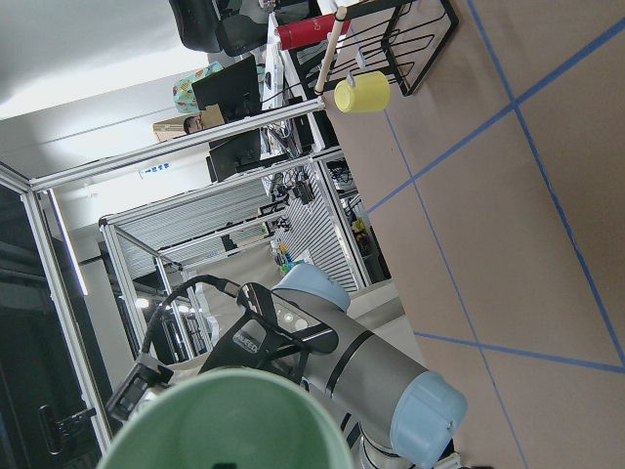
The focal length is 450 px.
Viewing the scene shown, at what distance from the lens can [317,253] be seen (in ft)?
8.589

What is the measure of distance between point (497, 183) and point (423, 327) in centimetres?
66.6

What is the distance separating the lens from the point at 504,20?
0.608 meters

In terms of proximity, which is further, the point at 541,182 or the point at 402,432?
the point at 541,182

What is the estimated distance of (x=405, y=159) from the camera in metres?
1.038

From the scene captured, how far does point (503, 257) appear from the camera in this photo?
0.803m

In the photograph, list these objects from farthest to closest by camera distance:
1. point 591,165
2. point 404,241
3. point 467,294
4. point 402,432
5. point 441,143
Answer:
point 404,241 → point 467,294 → point 441,143 → point 591,165 → point 402,432

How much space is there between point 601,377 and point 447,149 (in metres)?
0.453

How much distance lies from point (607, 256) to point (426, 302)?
2.173ft

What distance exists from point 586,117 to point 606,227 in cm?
14.0

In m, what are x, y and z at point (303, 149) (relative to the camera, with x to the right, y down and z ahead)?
(-0.046, -0.400, 2.152)

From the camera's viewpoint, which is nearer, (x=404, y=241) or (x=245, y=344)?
(x=245, y=344)

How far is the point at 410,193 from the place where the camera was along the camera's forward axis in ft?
3.538

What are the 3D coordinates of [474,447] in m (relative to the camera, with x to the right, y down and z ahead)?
(0.445, 0.591, 1.241)

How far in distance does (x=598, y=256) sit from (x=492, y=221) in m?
0.217

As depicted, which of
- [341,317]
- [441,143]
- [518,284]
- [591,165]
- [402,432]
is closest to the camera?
[402,432]

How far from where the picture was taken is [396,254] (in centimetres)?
130.3

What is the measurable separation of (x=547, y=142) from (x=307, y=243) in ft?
7.420

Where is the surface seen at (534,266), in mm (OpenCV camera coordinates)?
(359, 54, 727)

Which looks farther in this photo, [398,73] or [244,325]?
[398,73]

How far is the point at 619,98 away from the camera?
489 millimetres

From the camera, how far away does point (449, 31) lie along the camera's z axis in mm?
719

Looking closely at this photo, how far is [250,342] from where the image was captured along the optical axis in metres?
0.380
